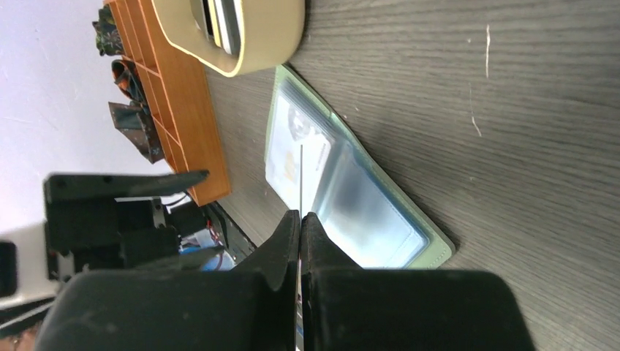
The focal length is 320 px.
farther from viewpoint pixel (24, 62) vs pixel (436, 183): Pixel (24, 62)
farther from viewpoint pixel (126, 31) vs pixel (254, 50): Pixel (126, 31)
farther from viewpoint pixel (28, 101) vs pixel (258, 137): Pixel (28, 101)
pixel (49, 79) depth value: 64.8 cm
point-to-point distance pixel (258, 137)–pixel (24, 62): 63.2 cm
